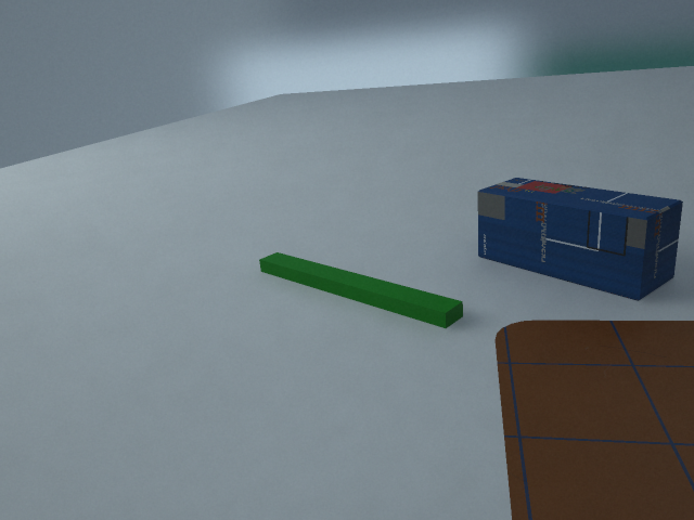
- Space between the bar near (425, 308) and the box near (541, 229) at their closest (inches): 2.2 in
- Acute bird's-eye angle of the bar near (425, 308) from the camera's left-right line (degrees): 43°
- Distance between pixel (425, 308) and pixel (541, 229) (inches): 2.8 in
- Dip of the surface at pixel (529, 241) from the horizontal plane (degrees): 90°
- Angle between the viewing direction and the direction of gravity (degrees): 69°
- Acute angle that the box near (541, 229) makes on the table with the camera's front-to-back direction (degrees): 37°
